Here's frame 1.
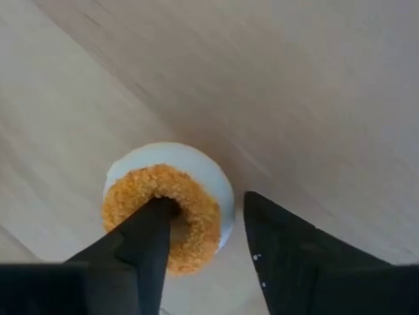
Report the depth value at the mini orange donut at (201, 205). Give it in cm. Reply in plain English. The mini orange donut at (201, 205) appears at a camera distance of 9 cm.
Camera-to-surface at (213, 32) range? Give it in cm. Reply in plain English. The surface at (213, 32) sits 10 cm from the camera.
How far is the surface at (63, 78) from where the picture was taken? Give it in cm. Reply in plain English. The estimated depth of the surface at (63, 78) from the camera is 11 cm.
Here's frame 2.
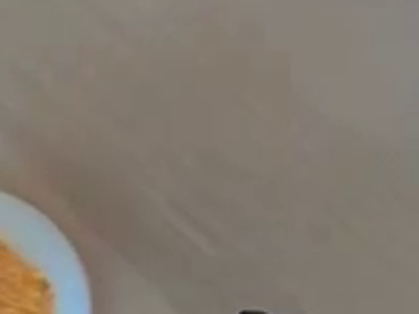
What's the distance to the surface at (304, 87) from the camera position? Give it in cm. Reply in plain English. From the lens, the surface at (304, 87) is about 14 cm away.
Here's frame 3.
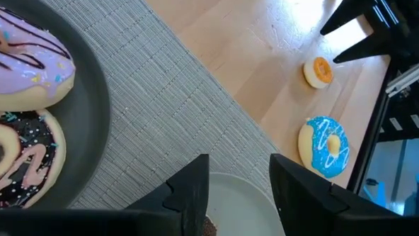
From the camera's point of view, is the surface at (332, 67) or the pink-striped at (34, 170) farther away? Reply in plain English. Seen from the camera, of the pink-striped at (34, 170) and the surface at (332, 67) the further one is the surface at (332, 67).
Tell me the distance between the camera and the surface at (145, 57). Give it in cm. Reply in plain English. The surface at (145, 57) sits 23 cm from the camera.
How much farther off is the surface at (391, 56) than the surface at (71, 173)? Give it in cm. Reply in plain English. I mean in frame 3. Taking the surface at (71, 173) as the reference, the surface at (391, 56) is farther away by 36 cm.
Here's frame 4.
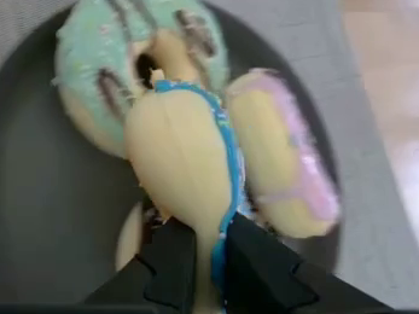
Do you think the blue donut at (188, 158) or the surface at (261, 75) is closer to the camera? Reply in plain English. Of the blue donut at (188, 158) and the surface at (261, 75), the camera is closer to the blue donut at (188, 158).
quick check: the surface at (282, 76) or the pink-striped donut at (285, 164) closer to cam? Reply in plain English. Checking the surface at (282, 76) against the pink-striped donut at (285, 164), the one with less depth is the pink-striped donut at (285, 164).
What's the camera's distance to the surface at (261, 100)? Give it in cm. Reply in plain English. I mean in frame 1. Along the camera's viewing axis, the surface at (261, 100) is 10 cm out.
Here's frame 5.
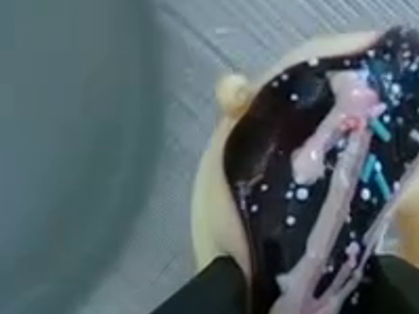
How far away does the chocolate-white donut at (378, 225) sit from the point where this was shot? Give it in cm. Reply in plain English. The range from the camera to the chocolate-white donut at (378, 225) is 10 cm.
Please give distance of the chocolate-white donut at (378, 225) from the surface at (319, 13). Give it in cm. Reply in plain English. Straight-line distance, the chocolate-white donut at (378, 225) to the surface at (319, 13): 13 cm.
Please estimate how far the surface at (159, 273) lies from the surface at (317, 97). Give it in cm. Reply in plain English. The 3D distance between the surface at (159, 273) and the surface at (317, 97) comes to 14 cm.
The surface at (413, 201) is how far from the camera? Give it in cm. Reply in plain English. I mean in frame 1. The range from the camera to the surface at (413, 201) is 11 cm.
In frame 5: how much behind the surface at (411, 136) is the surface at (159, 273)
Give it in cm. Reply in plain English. The depth gap between the surface at (411, 136) and the farther surface at (159, 273) is 12 cm.
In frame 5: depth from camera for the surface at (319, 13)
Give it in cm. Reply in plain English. In camera coordinates, the surface at (319, 13) has a depth of 21 cm.
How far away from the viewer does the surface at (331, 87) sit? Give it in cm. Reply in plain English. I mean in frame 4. Relative to the camera, the surface at (331, 87) sits at a depth of 29 cm.
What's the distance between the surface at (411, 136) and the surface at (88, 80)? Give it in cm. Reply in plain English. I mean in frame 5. Measured in 3D, the distance from the surface at (411, 136) to the surface at (88, 80) is 13 cm.
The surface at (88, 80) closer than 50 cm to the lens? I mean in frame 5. yes
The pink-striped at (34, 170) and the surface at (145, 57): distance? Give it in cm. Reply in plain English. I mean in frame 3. Measured in 3D, the distance from the pink-striped at (34, 170) to the surface at (145, 57) is 14 cm.
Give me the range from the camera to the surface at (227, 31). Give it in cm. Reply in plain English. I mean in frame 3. The camera depth at the surface at (227, 31) is 29 cm.
